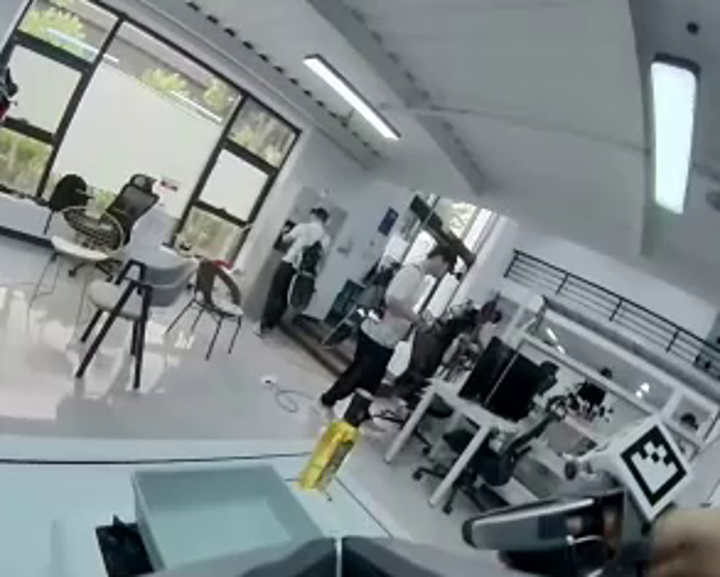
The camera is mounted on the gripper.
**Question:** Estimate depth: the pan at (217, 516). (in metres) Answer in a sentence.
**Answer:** The camera is 0.29 m from the pan at (217, 516).

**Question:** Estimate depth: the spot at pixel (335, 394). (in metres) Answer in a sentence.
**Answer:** The camera is 2.97 m from the spot at pixel (335, 394).

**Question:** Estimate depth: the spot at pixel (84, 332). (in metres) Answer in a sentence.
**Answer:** The camera is 1.97 m from the spot at pixel (84, 332).

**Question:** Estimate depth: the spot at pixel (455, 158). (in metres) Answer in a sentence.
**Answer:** The camera is 3.90 m from the spot at pixel (455, 158).

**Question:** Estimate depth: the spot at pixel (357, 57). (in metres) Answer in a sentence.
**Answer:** The camera is 2.83 m from the spot at pixel (357, 57).

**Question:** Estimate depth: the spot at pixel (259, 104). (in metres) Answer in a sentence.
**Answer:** The camera is 4.40 m from the spot at pixel (259, 104).

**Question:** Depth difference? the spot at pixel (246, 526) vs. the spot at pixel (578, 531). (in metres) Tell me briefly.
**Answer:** by 0.07 m

